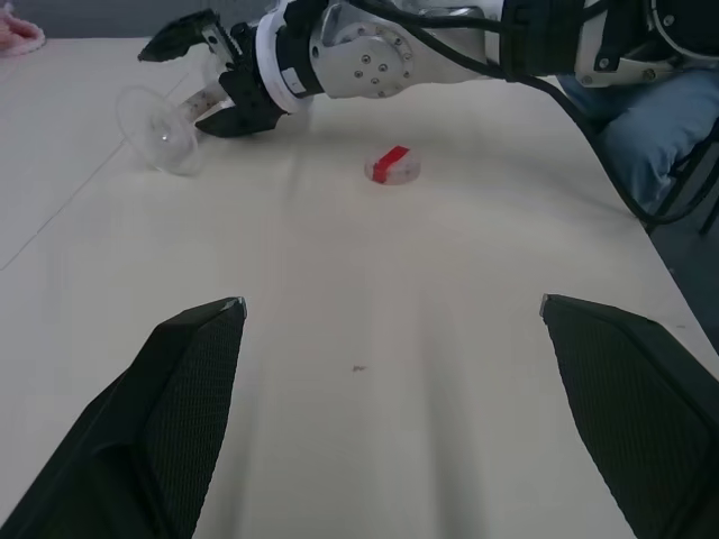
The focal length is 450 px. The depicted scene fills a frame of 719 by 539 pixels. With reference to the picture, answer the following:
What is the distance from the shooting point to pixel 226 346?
91 mm

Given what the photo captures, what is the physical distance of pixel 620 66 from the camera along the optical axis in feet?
0.820

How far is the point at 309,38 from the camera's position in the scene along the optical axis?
0.287 meters

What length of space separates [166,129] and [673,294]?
36.7 centimetres

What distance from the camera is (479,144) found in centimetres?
36.4

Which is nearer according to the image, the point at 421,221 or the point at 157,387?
the point at 157,387

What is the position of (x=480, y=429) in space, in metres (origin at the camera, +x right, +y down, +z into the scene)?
(0.052, 0.069, 0.193)

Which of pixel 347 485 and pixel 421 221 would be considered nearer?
pixel 347 485

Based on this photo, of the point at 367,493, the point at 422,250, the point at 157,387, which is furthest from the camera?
the point at 422,250

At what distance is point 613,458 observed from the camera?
76mm

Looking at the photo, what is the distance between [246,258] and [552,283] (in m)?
0.183

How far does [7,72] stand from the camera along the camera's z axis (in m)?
0.570

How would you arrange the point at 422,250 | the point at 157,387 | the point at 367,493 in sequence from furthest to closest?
the point at 422,250, the point at 367,493, the point at 157,387

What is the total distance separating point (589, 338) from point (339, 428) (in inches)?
5.31

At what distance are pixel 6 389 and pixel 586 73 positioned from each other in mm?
357

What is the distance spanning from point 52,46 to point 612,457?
2.718ft

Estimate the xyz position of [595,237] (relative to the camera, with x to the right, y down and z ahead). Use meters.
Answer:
(0.152, -0.023, 0.285)

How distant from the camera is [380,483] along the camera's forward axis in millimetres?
178

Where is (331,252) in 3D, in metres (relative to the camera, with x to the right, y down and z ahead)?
(-0.018, -0.013, 0.279)

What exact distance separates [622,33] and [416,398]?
0.732 feet

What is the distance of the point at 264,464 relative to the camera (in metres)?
0.184

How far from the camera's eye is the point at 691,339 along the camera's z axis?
8.88 inches

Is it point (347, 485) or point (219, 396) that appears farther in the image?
point (347, 485)
